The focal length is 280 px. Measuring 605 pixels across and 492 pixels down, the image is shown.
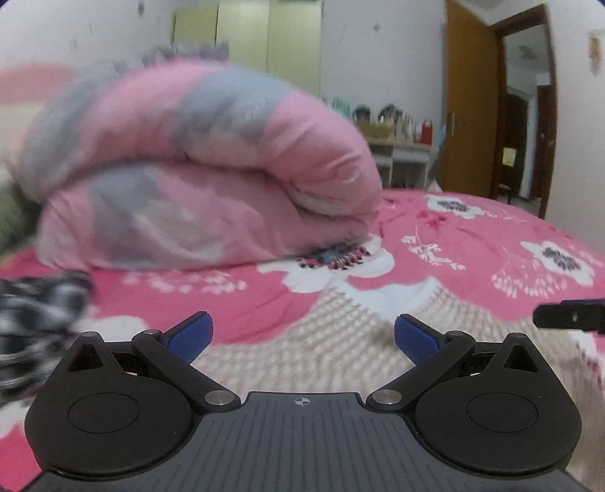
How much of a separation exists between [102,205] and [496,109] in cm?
280.8

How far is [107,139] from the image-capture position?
342 millimetres

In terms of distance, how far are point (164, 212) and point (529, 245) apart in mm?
802

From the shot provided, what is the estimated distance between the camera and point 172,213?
0.384 metres

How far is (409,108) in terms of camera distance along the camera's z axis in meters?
1.969

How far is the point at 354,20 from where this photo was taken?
1745 millimetres

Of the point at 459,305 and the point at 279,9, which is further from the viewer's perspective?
the point at 279,9

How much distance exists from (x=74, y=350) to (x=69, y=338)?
0.881ft

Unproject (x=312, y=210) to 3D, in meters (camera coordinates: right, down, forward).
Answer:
(0.014, -0.062, 0.454)

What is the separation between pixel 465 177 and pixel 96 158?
234.7cm

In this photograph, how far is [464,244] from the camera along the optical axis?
53.3cm

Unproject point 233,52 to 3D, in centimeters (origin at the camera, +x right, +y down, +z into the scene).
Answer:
(-46.2, -128.7, 149.6)

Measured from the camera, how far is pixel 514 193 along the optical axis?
7.816 feet

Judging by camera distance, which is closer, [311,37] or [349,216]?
[349,216]

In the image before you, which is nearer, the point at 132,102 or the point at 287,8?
the point at 132,102

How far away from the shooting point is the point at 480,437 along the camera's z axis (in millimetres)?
42

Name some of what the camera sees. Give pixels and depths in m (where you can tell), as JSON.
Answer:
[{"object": "bed", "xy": [473, 235], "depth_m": 0.577}, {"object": "dark checked garment", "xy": [34, 314]}, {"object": "cream knitted sweater", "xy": [303, 341], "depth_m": 0.258}]

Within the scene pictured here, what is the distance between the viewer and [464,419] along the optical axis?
0.048 meters
